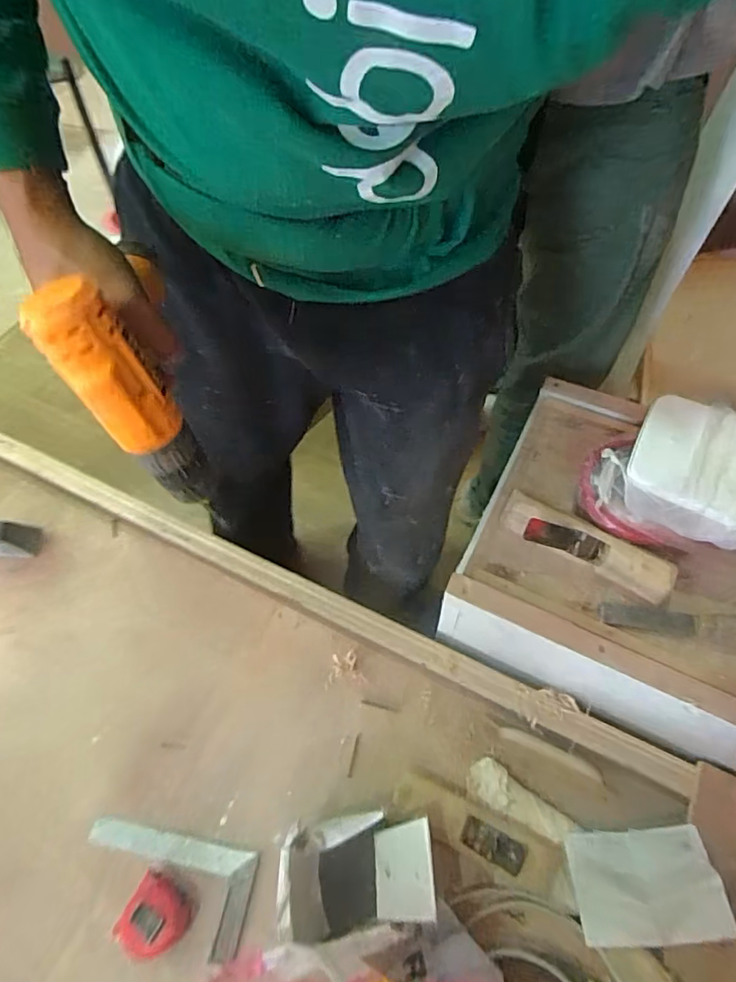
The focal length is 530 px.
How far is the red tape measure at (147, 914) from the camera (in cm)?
56.6
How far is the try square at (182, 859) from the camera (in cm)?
60.2
